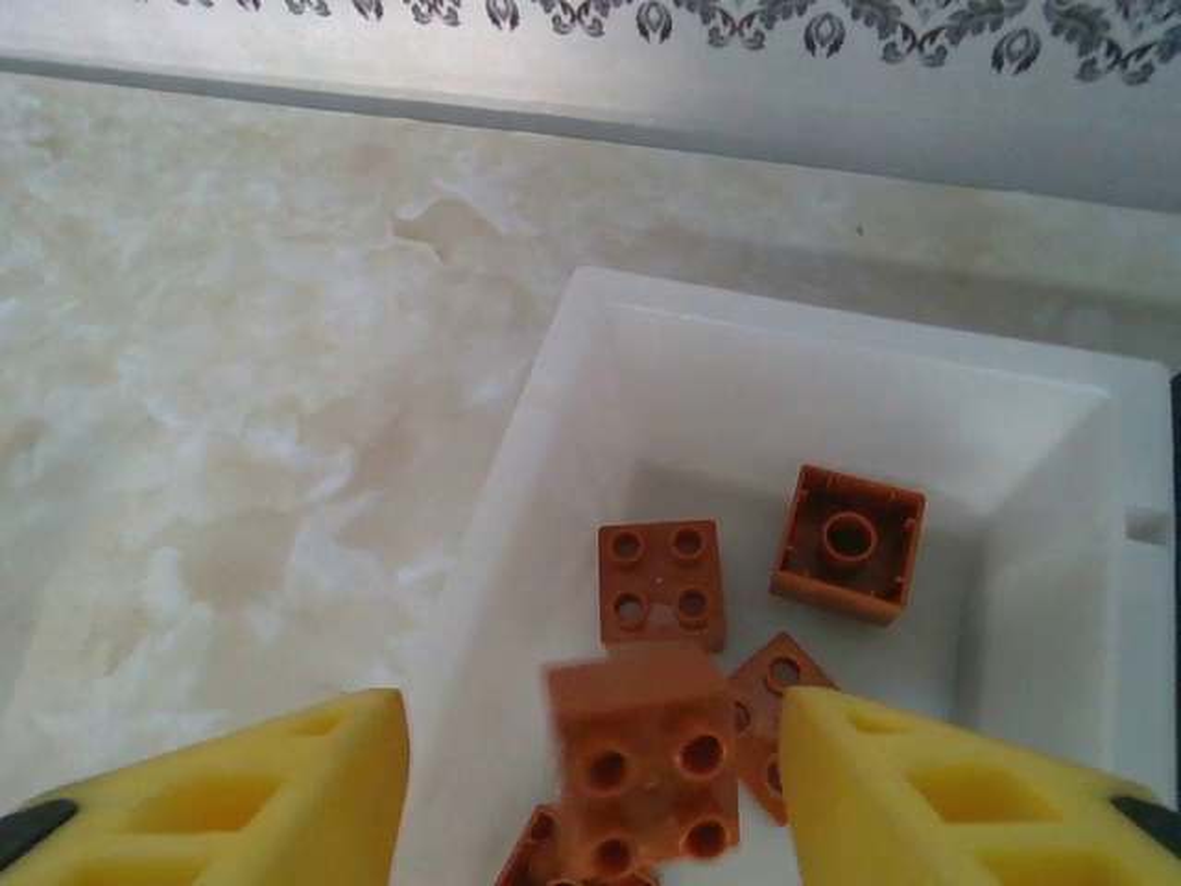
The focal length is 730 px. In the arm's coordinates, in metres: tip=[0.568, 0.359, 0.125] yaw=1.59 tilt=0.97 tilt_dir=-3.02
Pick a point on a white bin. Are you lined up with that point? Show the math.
White bin: pixel (554, 397)
Spot straight below the gripper: (656, 788)
Offset right in the image ≈ -0.012 m
Offset up in the image ≈ 0.069 m
Image right, in the arm's axes = (cos(yaw), sin(yaw)) = (cos(1.59), sin(1.59)) = (-0.019, 1.000)
Image up, in the arm's axes = (-sin(yaw), cos(yaw)) = (-1.000, -0.019)
Move = offset right × image right + offset up × image up = -0.012 × (-0.019, 1.000) + 0.069 × (-1.000, -0.019) = (-0.069, -0.013) m
New position = tip + move = (0.568, 0.359) + (-0.069, -0.013) = (0.499, 0.346) m
Length of the move = √((-0.069)² + (-0.013)²) = 0.070 m
Lined up (within 0.02 m)? 0.070 ≥ 0.02, so no
